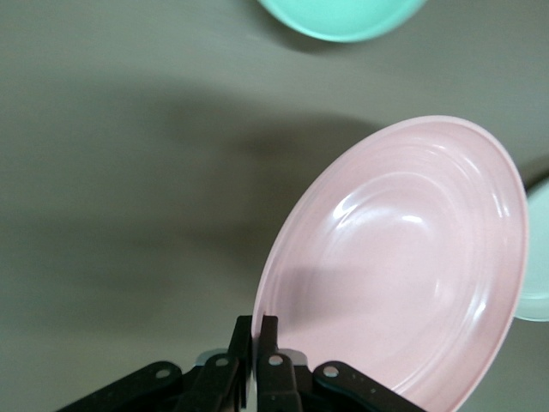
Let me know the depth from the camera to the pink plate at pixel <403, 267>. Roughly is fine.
18 centimetres
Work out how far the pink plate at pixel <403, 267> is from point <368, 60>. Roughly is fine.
18 centimetres
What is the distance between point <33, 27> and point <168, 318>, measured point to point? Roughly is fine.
28 centimetres
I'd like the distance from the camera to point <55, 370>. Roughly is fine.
36 centimetres
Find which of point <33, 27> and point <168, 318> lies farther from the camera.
point <168, 318>
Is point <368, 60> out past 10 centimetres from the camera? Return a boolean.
true
